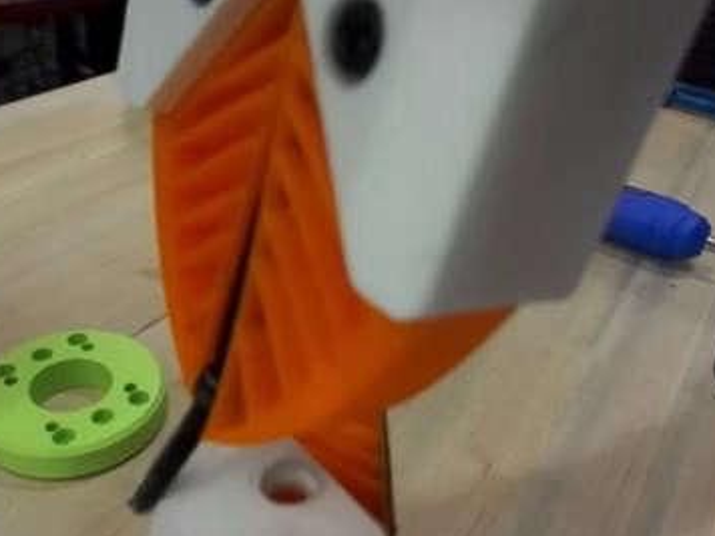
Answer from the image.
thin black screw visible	yes
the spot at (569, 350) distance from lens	441 millimeters
